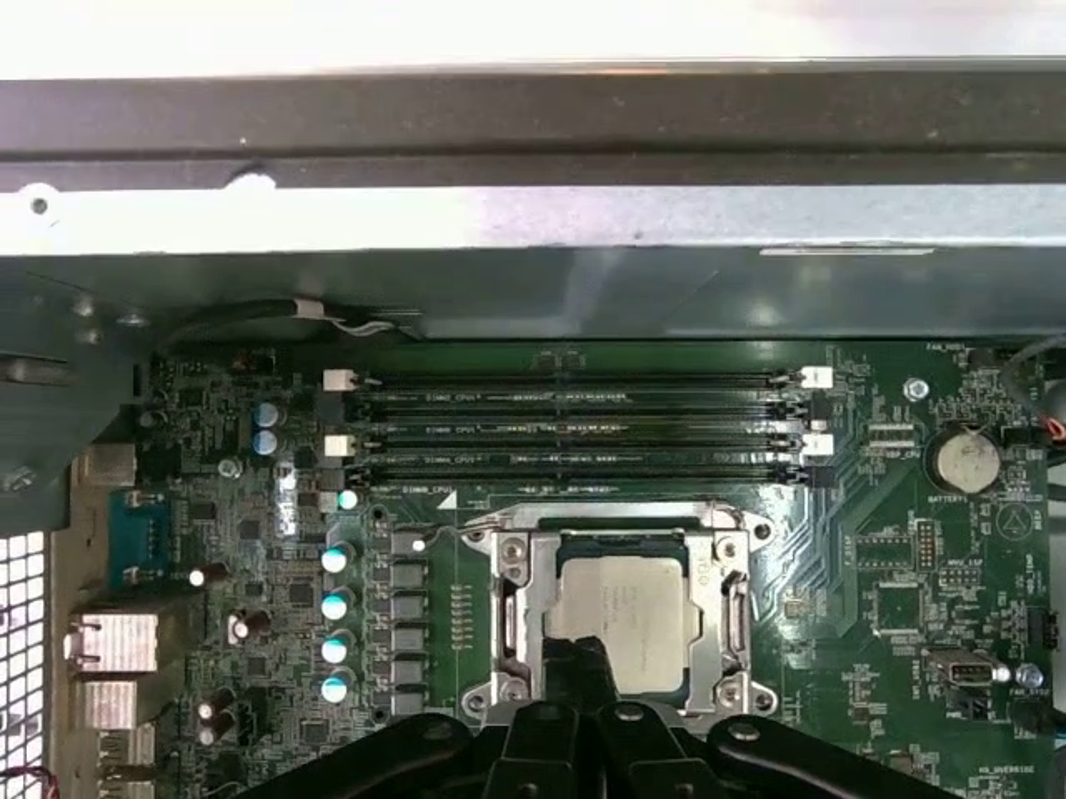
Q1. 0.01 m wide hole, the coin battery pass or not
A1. No.

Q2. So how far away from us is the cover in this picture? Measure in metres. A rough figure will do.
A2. Its depth is about 0.21 m.

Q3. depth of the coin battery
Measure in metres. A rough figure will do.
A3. About 0.21 m.

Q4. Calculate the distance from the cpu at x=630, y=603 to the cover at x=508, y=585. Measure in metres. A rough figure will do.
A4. Estimated: 0.04 m.

